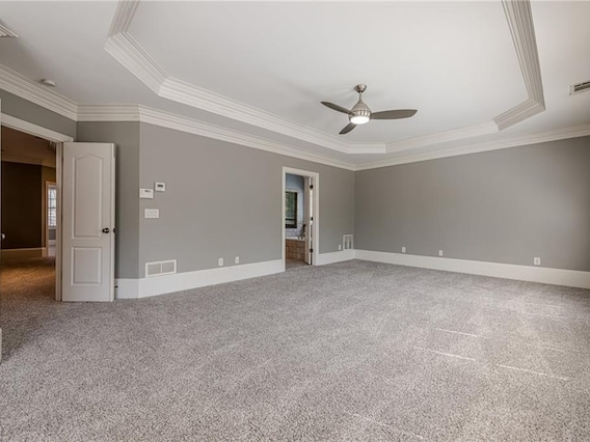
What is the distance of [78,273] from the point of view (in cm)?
397

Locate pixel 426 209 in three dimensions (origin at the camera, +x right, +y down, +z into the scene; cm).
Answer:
(295, -27, 653)

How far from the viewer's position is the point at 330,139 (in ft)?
19.9

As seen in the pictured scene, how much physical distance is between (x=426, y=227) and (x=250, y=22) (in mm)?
5511

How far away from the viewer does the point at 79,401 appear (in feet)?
5.98

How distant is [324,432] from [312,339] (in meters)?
1.18

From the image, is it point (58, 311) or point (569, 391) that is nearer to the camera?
point (569, 391)

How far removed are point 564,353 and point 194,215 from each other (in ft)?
15.5

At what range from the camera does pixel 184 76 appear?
11.8ft

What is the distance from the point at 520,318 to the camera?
332 centimetres

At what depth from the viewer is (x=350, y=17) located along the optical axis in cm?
247

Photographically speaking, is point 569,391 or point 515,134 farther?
point 515,134

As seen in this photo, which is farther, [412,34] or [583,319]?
[583,319]

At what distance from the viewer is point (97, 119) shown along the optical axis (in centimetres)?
419

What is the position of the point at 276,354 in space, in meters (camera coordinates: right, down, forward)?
(-0.15, 1.10, 2.43)

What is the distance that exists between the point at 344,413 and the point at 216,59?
341 cm

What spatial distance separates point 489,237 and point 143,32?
20.6ft

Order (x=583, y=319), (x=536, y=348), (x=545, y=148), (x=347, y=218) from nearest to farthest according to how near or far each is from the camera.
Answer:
(x=536, y=348), (x=583, y=319), (x=545, y=148), (x=347, y=218)

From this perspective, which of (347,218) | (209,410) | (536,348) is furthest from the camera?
(347,218)

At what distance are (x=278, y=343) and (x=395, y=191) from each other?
5.43m

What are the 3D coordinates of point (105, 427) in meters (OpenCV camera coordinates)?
(-1.01, 1.10, 1.59)

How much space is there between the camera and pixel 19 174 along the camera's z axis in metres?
8.13

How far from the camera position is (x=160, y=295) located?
14.1 feet
